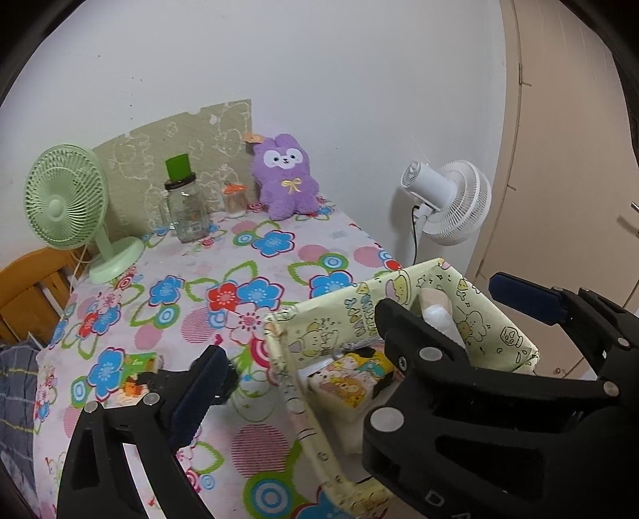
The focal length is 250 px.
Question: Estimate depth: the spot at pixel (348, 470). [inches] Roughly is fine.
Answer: about 6in

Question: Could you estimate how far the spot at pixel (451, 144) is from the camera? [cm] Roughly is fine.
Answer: about 75cm

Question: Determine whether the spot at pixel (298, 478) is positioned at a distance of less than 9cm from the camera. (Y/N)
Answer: N

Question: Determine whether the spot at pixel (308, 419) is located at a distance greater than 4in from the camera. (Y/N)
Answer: Y

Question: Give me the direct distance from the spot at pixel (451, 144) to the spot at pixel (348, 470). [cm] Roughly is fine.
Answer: about 102cm

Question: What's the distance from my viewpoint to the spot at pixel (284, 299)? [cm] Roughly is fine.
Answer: about 34cm

